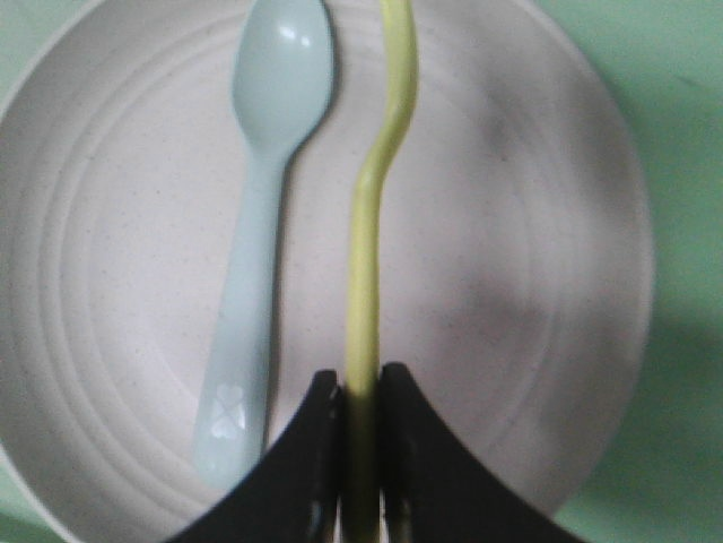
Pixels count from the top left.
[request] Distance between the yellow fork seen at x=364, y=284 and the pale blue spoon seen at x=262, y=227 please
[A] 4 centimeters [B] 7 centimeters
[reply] [B] 7 centimeters
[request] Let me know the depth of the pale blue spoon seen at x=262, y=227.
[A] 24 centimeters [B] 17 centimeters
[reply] [B] 17 centimeters
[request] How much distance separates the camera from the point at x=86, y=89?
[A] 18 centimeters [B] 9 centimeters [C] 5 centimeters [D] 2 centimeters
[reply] [A] 18 centimeters
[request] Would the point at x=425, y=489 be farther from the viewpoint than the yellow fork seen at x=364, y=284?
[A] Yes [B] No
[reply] [B] No
